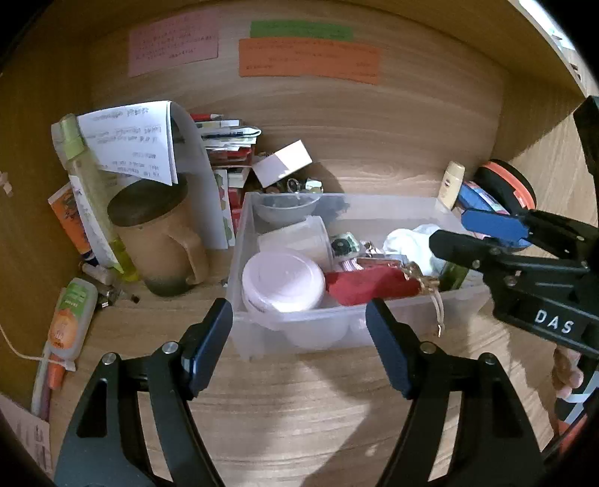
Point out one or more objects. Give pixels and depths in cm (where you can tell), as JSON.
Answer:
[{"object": "red pouch", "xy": [369, 287], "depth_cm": 15.4}, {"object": "pink-lidded jar", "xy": [283, 281], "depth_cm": 15.6}, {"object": "clear plastic container", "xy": [240, 240]}, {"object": "brown mug", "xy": [157, 240], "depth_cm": 17.3}, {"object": "tube", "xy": [69, 318]}]

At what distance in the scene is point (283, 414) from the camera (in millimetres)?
144

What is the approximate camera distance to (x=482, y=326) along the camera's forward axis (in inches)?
7.69

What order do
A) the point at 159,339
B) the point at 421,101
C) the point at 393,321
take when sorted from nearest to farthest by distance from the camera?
the point at 393,321
the point at 159,339
the point at 421,101

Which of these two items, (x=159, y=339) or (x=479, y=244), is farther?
(x=159, y=339)

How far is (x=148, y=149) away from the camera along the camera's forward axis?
0.457 ft

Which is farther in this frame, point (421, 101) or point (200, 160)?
point (421, 101)

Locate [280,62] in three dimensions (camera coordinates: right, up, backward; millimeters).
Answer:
(-27, 247, -245)

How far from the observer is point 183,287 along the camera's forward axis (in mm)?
221

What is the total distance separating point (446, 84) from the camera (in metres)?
0.27

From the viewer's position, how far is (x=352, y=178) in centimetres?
37.5

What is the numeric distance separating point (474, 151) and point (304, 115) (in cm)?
36.3

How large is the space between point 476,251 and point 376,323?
0.223 feet

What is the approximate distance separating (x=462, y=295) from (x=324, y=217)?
0.593ft

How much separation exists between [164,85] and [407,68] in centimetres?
36.9

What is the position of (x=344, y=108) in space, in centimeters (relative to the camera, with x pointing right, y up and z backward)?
(6.6, 20.1, -29.9)

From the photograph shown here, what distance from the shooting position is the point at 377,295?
147 mm

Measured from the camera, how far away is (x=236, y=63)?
23.6cm
